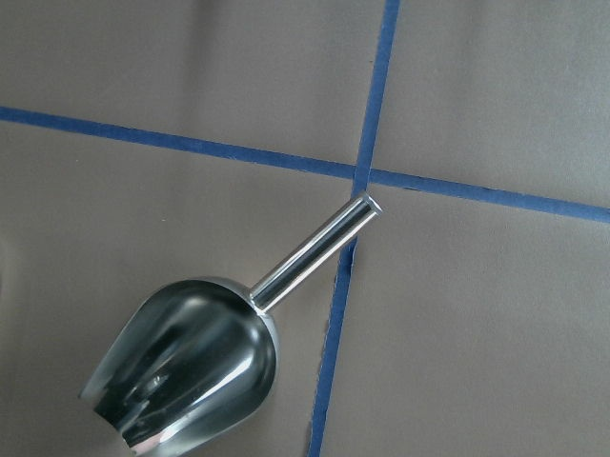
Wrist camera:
<question>Can you tell if pixel (215, 302) is more than 20 centimetres away from the camera?</question>
<answer>yes</answer>
<question>what depth is pixel (175, 257) at
Answer in centimetres. Roughly is fine. Don't use digits.</question>
<answer>thirty-two centimetres</answer>
<question>When you look at this photo, can you tell me which of the two, pixel (149, 304) or pixel (61, 196), is positioned farther away from the camera that took it?</question>
<answer>pixel (61, 196)</answer>
<question>I want to know how far pixel (431, 282) is from the camera. Answer in centimetres. Roughly is fine. Don't use digits.</question>
<answer>thirty-one centimetres</answer>
